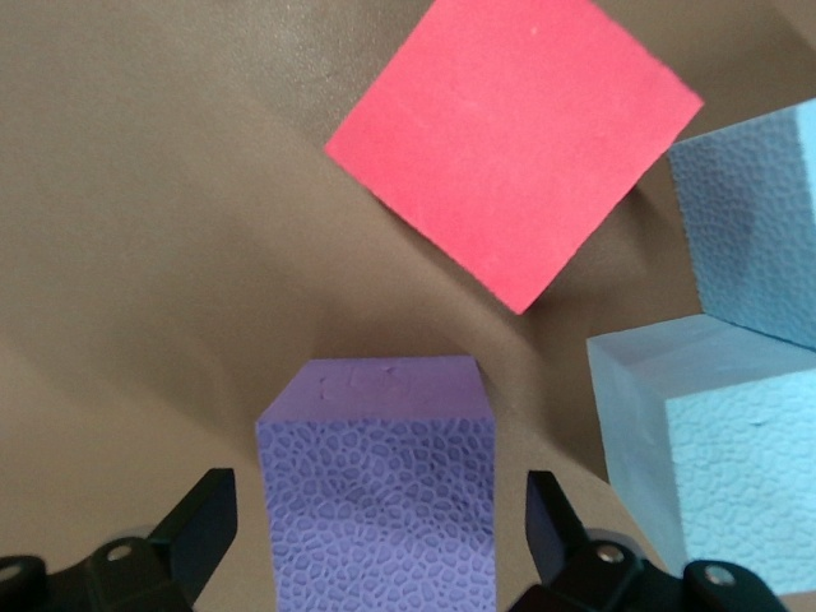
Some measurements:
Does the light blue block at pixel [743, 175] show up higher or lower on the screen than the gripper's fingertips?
The light blue block at pixel [743, 175] is higher in the camera image.
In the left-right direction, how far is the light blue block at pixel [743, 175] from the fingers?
Close to 0.098 meters to the right.
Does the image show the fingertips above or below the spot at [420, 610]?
In the image, the fingertips are above the spot at [420, 610].
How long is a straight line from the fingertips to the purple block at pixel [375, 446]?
The purple block at pixel [375, 446] is 0.050 meters away.
